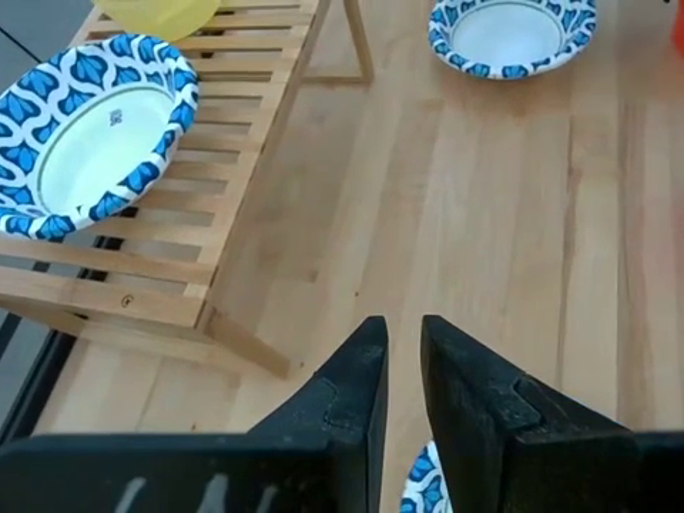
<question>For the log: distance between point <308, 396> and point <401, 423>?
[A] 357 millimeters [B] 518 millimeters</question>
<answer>[A] 357 millimeters</answer>
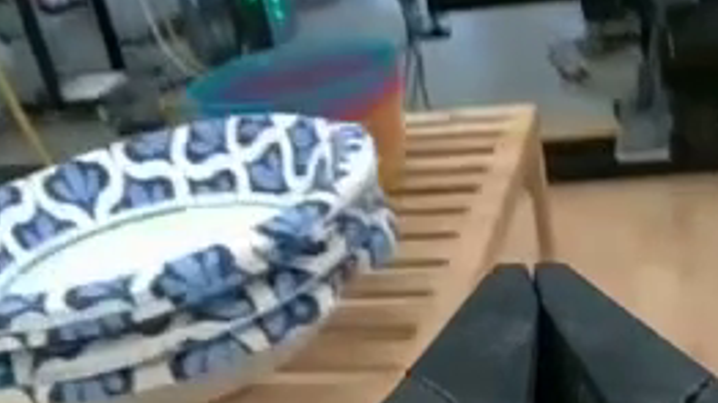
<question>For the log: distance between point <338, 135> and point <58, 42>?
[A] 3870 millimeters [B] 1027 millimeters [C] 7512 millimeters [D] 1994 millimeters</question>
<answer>[A] 3870 millimeters</answer>
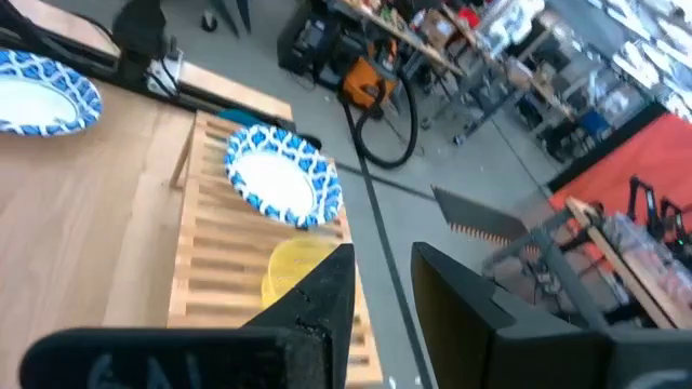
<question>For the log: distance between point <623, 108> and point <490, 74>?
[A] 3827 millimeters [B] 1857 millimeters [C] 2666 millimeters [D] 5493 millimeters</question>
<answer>[C] 2666 millimeters</answer>
